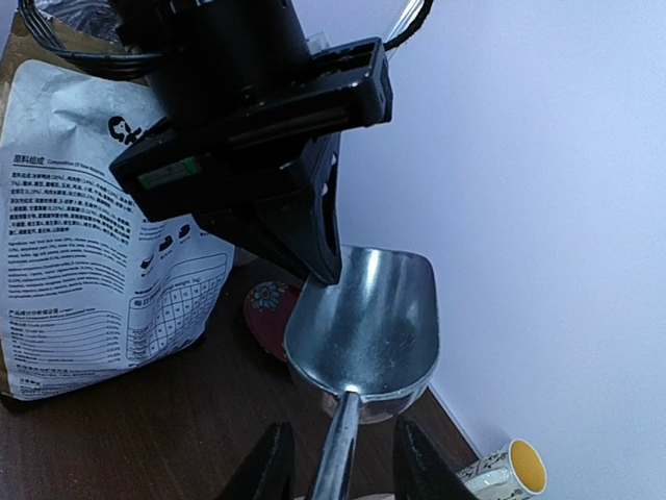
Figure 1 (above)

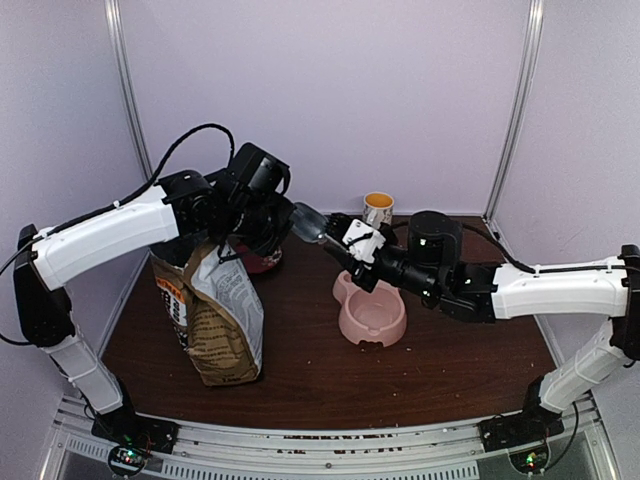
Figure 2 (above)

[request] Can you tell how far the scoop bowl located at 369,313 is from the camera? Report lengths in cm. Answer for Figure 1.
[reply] roughly 14.6 cm
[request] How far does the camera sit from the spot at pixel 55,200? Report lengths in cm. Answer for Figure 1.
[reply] roughly 16.8 cm
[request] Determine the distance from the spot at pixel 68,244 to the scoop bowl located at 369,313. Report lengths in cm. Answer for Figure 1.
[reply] roughly 19.7 cm
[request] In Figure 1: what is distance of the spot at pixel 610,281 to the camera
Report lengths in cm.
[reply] roughly 41.7 cm
